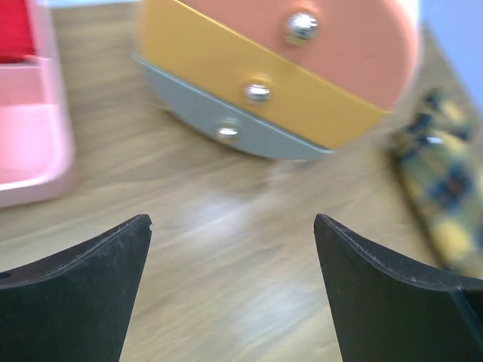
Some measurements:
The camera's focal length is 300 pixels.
**Question:** Please report the distance between the fingertips and the pink tray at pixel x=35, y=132. Use centimetres.
**Answer:** 26.9 cm

